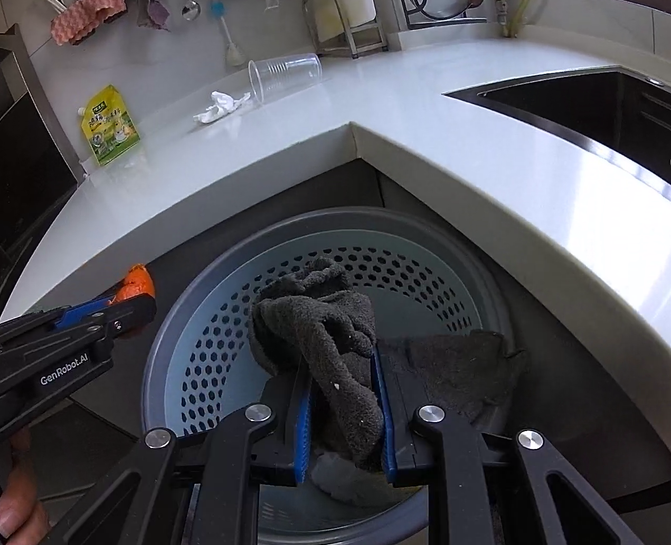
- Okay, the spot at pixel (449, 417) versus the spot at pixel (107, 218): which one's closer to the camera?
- The spot at pixel (449, 417) is nearer.
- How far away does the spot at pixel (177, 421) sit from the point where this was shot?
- About 0.215 metres from the camera.
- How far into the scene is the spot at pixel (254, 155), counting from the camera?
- 0.258 metres.
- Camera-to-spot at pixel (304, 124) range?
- 0.283 metres from the camera.
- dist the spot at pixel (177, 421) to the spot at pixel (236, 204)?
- Looks like 0.186 metres.
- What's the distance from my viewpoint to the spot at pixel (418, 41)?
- Estimated at 0.510 metres.
